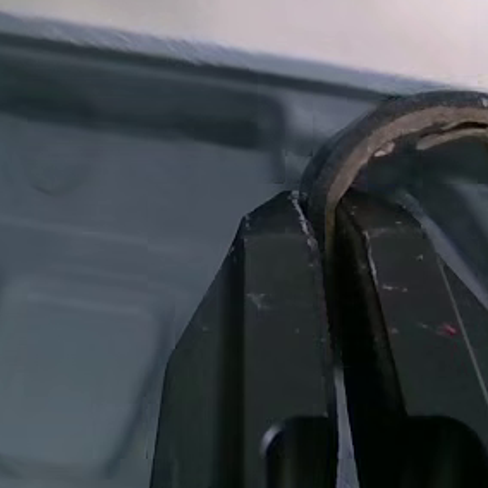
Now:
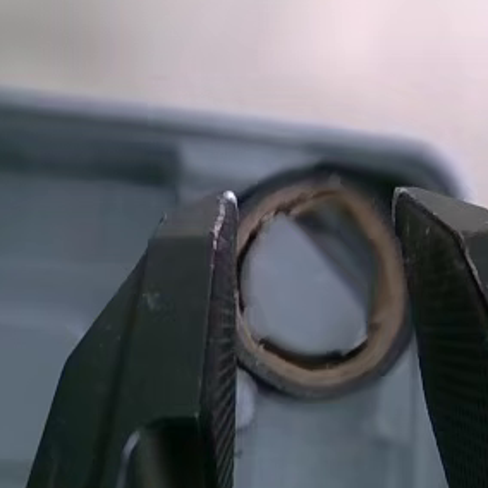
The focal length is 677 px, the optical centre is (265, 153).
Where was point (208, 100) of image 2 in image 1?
[313, 47]
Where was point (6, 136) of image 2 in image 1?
[76, 82]
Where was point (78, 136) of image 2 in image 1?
[164, 85]
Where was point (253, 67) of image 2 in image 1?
[367, 10]
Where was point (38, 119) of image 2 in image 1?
[117, 62]
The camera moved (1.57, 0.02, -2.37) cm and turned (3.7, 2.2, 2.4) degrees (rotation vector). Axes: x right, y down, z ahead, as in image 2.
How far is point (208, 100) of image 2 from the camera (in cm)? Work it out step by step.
Same point in image 1: (313, 47)
Lens distortion: small
With the camera's turn undone = (313, 47) rotated by (-3.7, -2.2, -2.4) degrees = (283, 90)
Disparity in x = 283 - 208 = 75 px
Pixels from centre = 283 - 265 = 18 px
Depth = (focal length * move right - pixels from centre * move ahead) / disparity = (677 * 1.57 - 18 * (-2.37)) / 75 = (1062.89 - (-42.66)) / 75 = 1105.55 / 75 = 14.7 cm
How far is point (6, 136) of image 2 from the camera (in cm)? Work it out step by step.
Same point in image 1: (76, 82)
Lens distortion: small
With the camera's turn undone = (76, 82) rotated by (-3.7, -2.2, -2.4) degrees = (47, 134)
Disparity in x = 47 - 6 = 41 px
Pixels from centre = 47 - 265 = -218 px
Depth = (focal length * move right - pixels from centre * move ahead) / disparity = (677 * 1.57 - (-218) * (-2.37)) / 41 = (1062.89 - 516.66) / 41 = 546.23 / 41 = 13.3 cm
